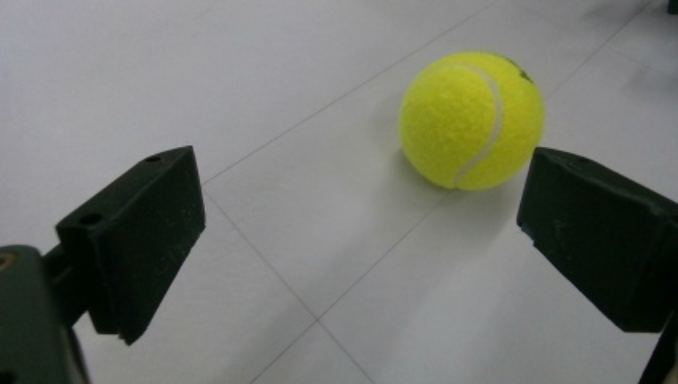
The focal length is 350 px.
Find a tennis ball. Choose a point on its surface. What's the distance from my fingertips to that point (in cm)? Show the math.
Where the fingertips would meet: at (354, 177), depth ≈ 10.8 cm
Tennis ball: at (472, 111), depth ≈ 14.2 cm
Forward = object depth − fingertip depth = 14.2 − 10.8 = 3.4 cm
Right of the fingertips ≈ 5.0 cm
Down from the fingertips ≈ -2.9 cm
Distance = √(forward² + right² + down²) = √(3.4² + 5.0² + (-2.9)²) = 6.7 cm
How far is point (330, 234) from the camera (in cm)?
17.0
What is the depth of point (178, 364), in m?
0.136
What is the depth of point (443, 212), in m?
0.181
